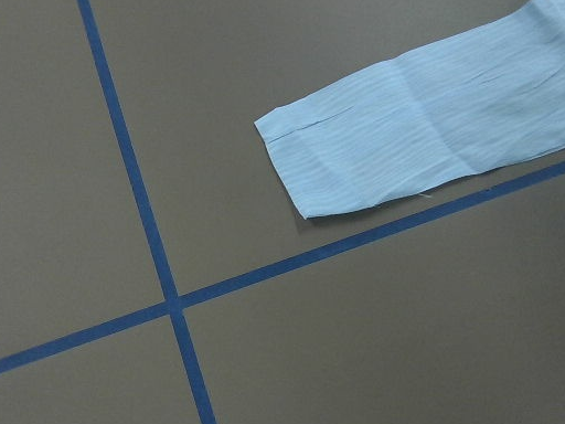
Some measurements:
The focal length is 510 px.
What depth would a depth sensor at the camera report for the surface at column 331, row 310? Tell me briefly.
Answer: 384 millimeters, roughly.
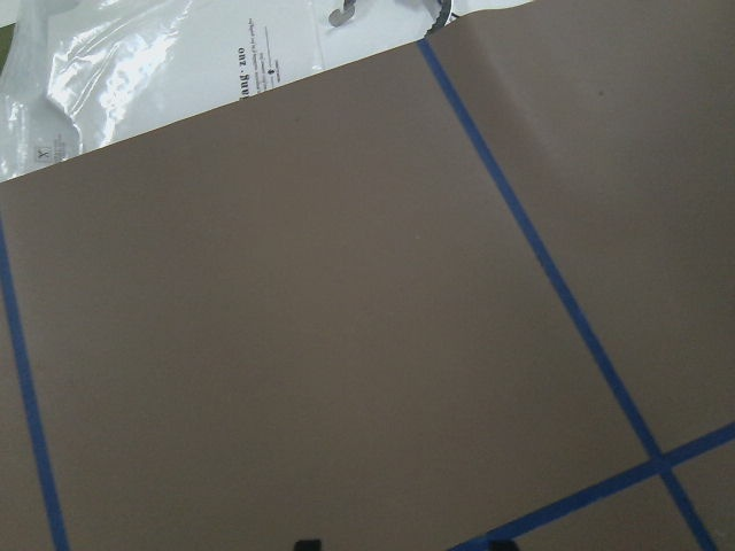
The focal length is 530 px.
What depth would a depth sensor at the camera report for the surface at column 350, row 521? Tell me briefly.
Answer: 356 millimeters, roughly.
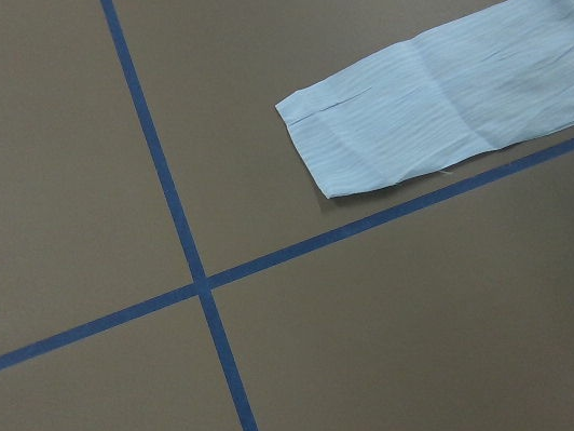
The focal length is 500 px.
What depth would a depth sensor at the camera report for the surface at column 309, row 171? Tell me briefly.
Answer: 411 millimeters, roughly.
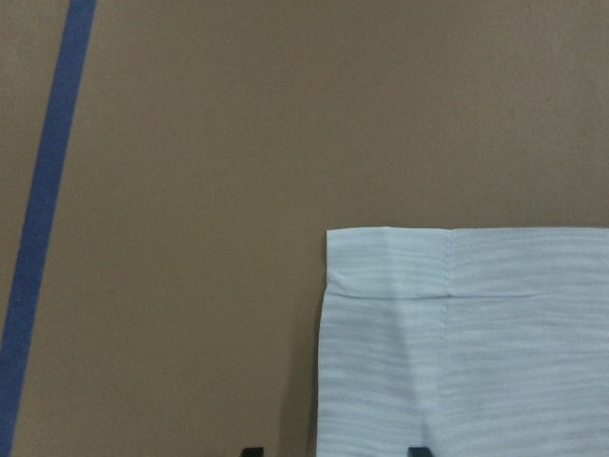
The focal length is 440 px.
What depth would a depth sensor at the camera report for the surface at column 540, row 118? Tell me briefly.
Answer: 186 millimeters, roughly.
